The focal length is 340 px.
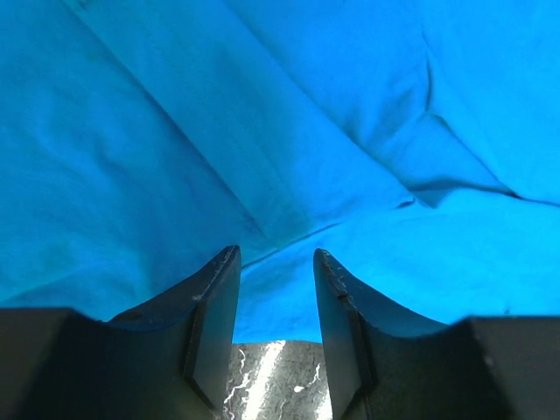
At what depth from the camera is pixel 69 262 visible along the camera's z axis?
144 mm

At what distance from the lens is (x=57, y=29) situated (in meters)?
0.11

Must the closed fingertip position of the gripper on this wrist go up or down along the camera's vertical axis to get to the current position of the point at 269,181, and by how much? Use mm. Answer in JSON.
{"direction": "up", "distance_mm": 33}

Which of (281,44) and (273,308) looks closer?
(281,44)

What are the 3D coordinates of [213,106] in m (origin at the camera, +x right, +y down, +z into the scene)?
(-0.027, -0.042, 0.135)

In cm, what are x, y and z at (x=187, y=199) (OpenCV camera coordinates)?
(-4.1, -0.6, 14.9)

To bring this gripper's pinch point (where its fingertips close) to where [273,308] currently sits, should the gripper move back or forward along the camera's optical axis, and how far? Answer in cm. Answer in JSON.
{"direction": "forward", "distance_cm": 3.3}

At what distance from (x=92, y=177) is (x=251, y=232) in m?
0.07

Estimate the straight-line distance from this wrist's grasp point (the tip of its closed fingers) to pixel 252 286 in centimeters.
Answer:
3.4

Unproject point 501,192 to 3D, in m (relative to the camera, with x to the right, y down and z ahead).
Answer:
(0.134, -0.013, 0.205)

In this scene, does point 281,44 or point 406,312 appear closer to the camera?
point 406,312

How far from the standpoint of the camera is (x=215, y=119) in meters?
0.14

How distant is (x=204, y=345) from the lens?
7.8cm

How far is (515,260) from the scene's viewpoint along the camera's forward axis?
0.765 ft

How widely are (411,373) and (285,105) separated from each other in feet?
0.38

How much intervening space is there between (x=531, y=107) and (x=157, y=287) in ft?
0.70

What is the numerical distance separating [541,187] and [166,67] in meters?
0.23

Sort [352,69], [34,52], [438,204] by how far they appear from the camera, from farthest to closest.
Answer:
[438,204], [352,69], [34,52]

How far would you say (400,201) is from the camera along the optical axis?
17.2cm

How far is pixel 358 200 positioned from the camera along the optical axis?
0.17 meters

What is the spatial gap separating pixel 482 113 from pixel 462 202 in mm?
50

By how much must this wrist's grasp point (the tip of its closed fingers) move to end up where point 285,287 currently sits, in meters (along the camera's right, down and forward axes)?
(0.004, 0.020, 0.031)

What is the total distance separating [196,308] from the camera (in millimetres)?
80

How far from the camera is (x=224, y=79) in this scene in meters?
0.13

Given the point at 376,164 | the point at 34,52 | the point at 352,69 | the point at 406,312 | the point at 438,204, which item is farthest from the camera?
the point at 438,204

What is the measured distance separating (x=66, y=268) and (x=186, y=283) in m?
0.08
